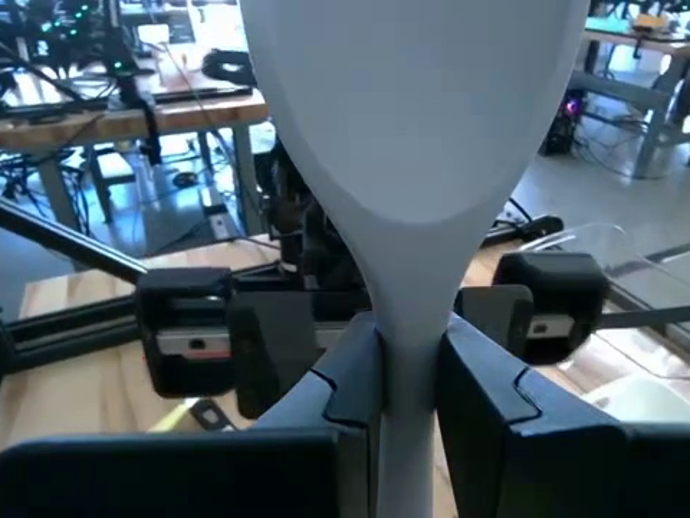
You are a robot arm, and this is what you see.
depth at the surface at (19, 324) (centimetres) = 57.8
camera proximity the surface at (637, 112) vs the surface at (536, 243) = surface at (536, 243)
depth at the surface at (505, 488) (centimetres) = 6.4
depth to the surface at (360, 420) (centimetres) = 6.0
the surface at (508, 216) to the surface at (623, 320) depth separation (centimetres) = 27.3
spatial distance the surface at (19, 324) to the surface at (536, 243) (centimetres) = 70.9
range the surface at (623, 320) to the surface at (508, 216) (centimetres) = 31.1
